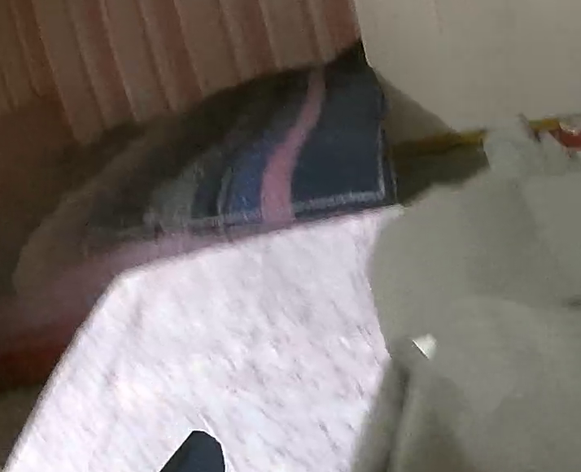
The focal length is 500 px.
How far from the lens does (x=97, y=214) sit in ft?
5.205

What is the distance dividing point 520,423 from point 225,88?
10.410 ft

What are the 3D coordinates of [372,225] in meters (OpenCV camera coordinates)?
(0.080, -0.010, 0.490)

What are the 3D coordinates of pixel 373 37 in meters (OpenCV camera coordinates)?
(0.368, -1.004, 2.368)

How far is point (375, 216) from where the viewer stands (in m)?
0.505

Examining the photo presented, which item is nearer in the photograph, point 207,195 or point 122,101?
point 207,195

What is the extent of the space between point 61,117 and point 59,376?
337.8cm

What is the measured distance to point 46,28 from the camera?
10.009ft

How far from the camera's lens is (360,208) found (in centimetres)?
124.0

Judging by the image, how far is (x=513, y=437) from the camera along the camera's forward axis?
203 mm

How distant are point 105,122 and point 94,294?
220.0 centimetres

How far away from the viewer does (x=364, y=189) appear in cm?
123.5

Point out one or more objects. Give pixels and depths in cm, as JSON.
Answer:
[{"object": "pink flowered sheet", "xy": [198, 344], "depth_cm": 40.7}, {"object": "large grey-green garment", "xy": [556, 426], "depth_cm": 19.7}, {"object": "dark striped blanket", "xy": [263, 157], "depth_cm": 147.7}]

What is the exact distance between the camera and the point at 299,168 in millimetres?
1329

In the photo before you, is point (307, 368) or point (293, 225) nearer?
point (307, 368)

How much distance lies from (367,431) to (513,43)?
252.0cm

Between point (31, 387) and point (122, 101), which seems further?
point (122, 101)

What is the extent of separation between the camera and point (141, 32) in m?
3.036
